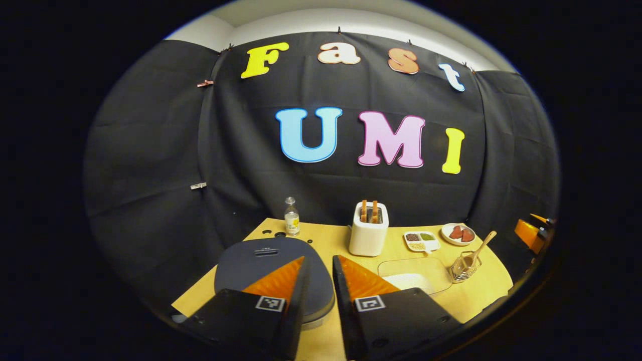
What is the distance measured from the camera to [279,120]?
0.742 metres

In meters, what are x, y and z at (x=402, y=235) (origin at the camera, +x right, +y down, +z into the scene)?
(0.378, 0.277, 0.641)

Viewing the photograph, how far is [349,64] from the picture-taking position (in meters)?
0.616

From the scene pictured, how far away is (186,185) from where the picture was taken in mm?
635

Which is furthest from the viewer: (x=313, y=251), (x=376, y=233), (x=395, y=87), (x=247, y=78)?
(x=247, y=78)

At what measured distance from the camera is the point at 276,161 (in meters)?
0.790

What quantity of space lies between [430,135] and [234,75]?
119.6 centimetres

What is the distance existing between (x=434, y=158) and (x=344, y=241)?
640 millimetres

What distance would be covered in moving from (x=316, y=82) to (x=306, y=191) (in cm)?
65.0

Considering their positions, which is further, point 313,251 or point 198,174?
point 198,174

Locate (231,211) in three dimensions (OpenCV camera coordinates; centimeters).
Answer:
(-53.7, 19.6, 83.8)

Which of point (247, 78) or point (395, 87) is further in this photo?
point (247, 78)

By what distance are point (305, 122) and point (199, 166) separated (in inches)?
26.75

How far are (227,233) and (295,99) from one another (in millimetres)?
970

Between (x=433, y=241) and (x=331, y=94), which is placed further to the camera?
(x=331, y=94)

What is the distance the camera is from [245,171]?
779 millimetres

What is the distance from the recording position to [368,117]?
0.688 m

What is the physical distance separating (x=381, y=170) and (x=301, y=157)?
0.397 metres

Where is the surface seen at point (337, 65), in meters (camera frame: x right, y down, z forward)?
(0.088, -0.709, 0.627)

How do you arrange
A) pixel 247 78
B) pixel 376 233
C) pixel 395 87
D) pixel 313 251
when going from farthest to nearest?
1. pixel 247 78
2. pixel 395 87
3. pixel 376 233
4. pixel 313 251

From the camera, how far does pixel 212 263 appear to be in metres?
0.723

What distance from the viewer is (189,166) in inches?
26.08

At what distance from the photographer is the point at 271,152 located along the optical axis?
0.783 meters
